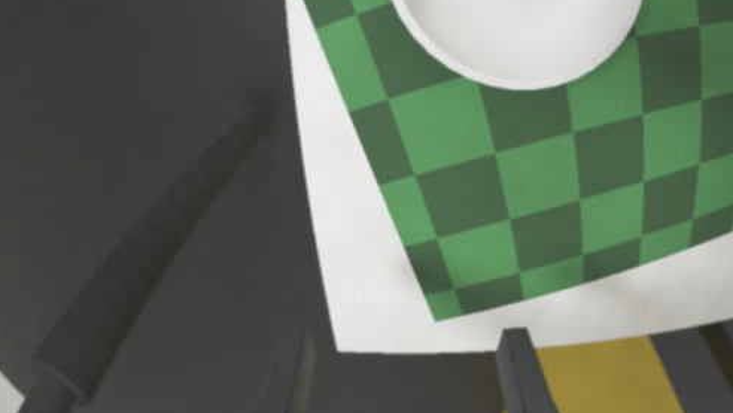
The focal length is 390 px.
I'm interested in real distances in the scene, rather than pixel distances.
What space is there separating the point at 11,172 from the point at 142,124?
2.838 feet

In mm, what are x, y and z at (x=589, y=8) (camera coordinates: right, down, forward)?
(78, -71, 112)

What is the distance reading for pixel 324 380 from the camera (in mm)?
1635

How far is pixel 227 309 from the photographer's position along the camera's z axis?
142.6cm

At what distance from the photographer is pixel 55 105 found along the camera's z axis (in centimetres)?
101.2

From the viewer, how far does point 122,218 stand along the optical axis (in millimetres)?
1237

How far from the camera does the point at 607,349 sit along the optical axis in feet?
4.088

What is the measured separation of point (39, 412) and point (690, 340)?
225.5 cm

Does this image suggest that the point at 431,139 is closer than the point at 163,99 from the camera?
Yes

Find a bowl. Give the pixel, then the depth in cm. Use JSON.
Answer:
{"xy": [517, 0], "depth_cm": 11.9}

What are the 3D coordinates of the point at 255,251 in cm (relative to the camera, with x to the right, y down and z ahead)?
(-36.3, 14.5, 124.4)

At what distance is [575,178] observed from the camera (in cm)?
15.9

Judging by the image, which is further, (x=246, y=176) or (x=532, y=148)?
(x=246, y=176)

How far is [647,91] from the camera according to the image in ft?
0.435

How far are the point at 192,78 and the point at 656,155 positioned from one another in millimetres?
1047

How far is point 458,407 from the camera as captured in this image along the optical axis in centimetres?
169.7

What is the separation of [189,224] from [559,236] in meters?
0.572
